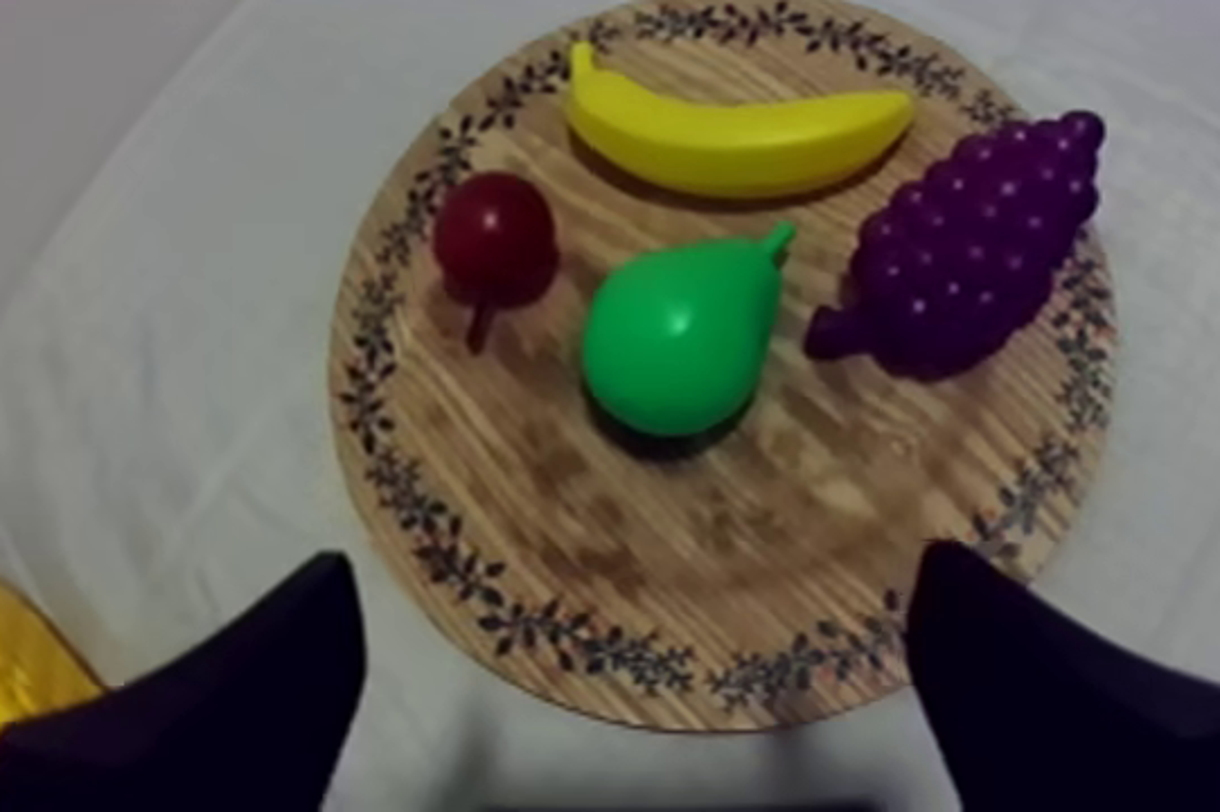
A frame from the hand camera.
Operator: If my eyes are on the small red fruit @ (497,231) and I'm where the camera is, should I glance left or right to spot the banana?
[a] right
[b] left
Robot: a
Operator: To shift a digital zoom from framing the banana to framing the small red fruit @ (497,231), which horizontal direction must the view pan in the image, left or right?
[a] right
[b] left
Robot: b
